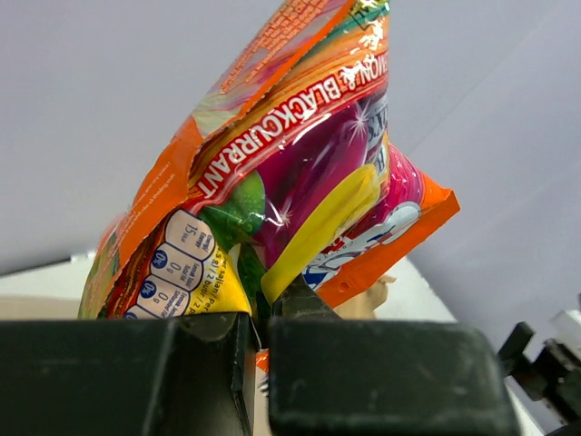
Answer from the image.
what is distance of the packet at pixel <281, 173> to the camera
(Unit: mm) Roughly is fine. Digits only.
84
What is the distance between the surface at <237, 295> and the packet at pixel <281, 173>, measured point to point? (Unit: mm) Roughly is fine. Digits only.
31
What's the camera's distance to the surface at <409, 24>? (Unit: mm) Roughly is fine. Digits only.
474
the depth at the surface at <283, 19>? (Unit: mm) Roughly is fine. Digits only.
94
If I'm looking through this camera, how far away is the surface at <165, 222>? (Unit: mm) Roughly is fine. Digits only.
81
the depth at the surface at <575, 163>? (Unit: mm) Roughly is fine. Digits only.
657
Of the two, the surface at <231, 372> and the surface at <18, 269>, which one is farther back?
surface at <18, 269>
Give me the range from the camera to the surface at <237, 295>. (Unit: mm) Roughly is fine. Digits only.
84
